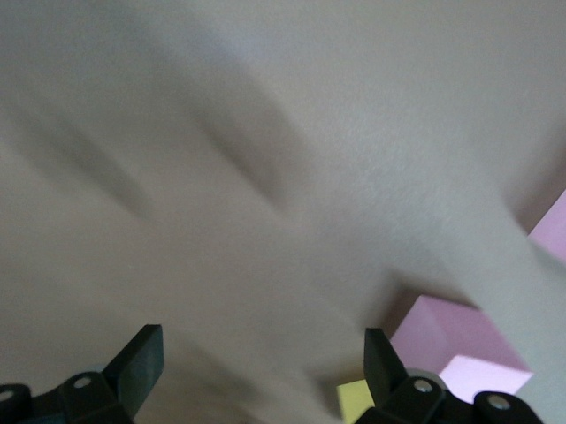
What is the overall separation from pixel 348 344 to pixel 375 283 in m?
0.064

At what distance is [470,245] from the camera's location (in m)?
0.248

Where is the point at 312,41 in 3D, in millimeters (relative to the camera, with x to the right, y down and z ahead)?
(15, -96, 186)

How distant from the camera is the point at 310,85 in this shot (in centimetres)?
19.6

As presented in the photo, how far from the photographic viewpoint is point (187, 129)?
204 mm

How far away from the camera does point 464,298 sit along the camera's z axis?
26.9 cm

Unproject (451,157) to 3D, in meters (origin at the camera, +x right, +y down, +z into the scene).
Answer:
(0.106, -0.037, 0.219)

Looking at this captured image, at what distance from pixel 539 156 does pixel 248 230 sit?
0.647 ft

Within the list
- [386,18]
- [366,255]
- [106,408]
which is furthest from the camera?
[366,255]

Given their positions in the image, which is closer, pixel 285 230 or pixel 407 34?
pixel 407 34

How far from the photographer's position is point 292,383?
0.303 meters

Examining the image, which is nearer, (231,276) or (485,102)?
(485,102)

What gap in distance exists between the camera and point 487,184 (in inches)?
8.97

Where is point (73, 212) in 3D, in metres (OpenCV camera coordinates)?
(-0.139, -0.002, 0.224)

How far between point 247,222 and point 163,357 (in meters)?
0.104

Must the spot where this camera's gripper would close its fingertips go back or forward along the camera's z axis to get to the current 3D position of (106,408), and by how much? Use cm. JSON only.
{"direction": "back", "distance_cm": 7.8}

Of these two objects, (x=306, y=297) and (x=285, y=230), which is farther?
(x=306, y=297)

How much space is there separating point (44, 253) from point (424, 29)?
0.918 ft

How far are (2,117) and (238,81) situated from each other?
0.138 meters

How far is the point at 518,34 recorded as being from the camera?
18.9 centimetres

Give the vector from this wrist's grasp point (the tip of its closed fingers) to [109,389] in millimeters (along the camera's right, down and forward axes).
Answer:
(-42, -11, -63)

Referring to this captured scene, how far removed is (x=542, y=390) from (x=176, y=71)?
1.347 feet

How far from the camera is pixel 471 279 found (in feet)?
0.858

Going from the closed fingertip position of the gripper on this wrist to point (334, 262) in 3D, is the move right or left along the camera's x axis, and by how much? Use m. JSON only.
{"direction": "right", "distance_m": 0.046}

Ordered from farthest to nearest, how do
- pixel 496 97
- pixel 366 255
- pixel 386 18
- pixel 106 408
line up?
pixel 366 255 → pixel 496 97 → pixel 386 18 → pixel 106 408

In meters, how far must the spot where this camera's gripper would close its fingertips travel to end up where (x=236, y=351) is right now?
0.133

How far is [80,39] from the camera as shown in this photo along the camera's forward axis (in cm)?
18.1
